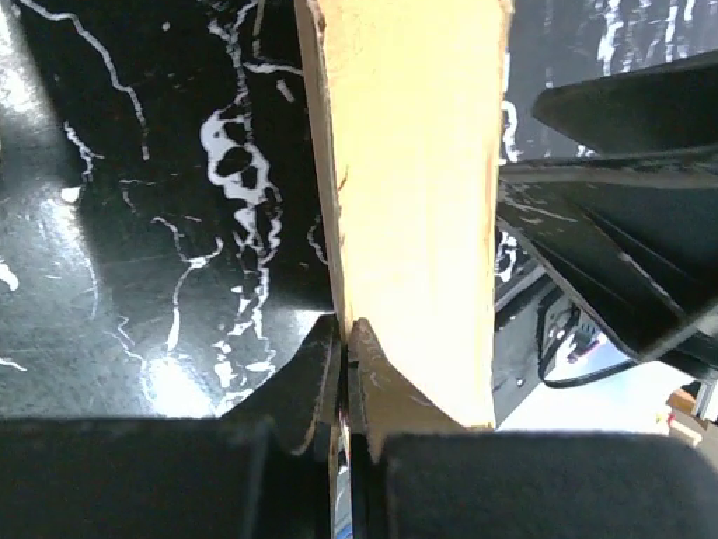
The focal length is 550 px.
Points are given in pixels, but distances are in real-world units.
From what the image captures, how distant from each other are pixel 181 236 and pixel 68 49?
76mm

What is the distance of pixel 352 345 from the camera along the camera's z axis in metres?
0.120

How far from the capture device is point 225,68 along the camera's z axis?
19.8 cm

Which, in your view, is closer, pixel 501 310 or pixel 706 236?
pixel 706 236

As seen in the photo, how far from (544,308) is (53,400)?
0.381m

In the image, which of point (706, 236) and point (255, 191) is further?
point (255, 191)

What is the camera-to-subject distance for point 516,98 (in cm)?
33.3

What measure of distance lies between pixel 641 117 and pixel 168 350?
215mm

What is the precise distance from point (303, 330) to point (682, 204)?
18.3 cm

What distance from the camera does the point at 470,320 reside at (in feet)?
0.594

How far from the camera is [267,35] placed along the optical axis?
20.4 cm

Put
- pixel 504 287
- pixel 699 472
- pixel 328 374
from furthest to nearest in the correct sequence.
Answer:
pixel 504 287 > pixel 328 374 > pixel 699 472

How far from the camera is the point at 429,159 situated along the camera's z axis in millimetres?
149

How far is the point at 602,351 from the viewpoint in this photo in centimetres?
62.0

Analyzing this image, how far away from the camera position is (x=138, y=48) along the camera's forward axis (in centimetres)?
17.4

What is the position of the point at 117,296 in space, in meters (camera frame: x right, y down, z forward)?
(-0.091, 0.010, 0.203)

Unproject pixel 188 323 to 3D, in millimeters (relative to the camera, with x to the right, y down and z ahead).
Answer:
(-72, 23, 230)

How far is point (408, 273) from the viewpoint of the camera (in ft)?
0.522

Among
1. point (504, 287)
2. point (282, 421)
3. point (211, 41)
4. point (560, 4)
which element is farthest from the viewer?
point (504, 287)

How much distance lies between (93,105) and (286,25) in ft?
0.262

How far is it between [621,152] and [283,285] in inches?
6.30

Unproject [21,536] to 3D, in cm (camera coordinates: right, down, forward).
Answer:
(-1.8, 1.4, 2.9)

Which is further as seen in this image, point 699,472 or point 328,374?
point 328,374
